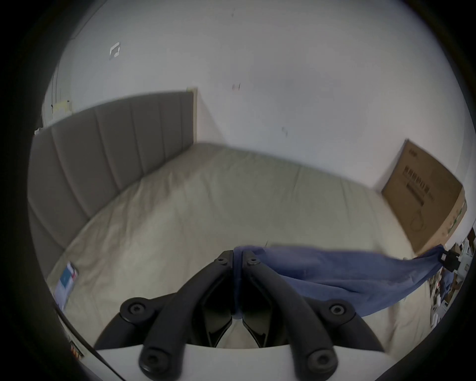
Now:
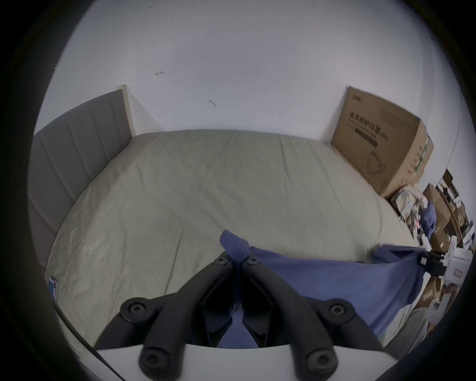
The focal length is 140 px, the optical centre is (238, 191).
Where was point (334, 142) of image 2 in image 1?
[385, 193]
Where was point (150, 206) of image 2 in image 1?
[219, 231]
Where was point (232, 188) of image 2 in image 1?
[304, 230]
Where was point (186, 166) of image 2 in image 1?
[258, 193]
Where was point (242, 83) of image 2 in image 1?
[315, 118]
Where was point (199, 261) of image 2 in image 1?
hidden
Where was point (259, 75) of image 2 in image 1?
[333, 113]
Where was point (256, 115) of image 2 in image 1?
[323, 153]
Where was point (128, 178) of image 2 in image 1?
[193, 188]
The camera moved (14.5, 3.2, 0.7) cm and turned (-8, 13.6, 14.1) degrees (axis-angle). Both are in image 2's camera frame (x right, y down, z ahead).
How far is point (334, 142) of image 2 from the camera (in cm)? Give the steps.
In image 1: (385, 193)
Lens distortion: too large to triangulate
Depth ≈ 90.4 cm
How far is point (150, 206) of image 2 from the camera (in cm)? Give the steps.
In image 1: (219, 231)
Lens distortion: too large to triangulate
Depth ≈ 36.2 cm
